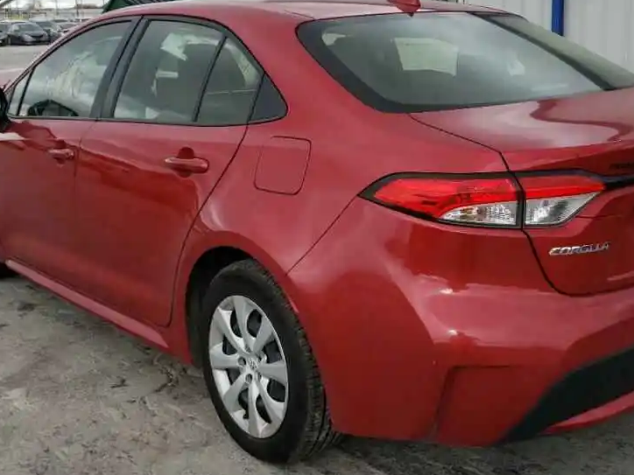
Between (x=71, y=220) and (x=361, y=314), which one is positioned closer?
(x=361, y=314)

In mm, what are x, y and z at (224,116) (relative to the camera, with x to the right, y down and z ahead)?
(-308, -406, 3039)

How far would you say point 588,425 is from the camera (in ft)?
8.03

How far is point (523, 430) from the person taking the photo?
2.40 m

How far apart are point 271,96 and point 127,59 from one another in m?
1.04

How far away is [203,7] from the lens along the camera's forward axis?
11.2 feet

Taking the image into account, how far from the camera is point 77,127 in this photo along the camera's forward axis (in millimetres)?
3810

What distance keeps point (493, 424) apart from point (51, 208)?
239 centimetres

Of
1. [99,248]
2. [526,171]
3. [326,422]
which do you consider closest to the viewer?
[526,171]

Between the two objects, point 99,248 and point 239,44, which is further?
point 99,248

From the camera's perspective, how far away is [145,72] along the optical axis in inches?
140

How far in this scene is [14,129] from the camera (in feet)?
14.3

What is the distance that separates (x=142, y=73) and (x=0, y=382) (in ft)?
4.51

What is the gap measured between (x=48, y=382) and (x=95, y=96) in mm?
1180

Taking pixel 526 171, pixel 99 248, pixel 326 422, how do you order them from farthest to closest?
pixel 99 248 → pixel 326 422 → pixel 526 171

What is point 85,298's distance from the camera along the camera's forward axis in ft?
12.8

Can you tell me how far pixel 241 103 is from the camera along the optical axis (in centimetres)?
300

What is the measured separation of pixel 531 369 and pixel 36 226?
2681 mm

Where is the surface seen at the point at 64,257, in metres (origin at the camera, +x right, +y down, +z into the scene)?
(-1.08, 0.08, 3.98)

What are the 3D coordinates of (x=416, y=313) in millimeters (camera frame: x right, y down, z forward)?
(260, 199, 2348)

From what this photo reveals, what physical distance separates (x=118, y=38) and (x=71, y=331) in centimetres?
140

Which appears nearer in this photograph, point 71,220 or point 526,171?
point 526,171

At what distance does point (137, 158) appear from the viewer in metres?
3.36
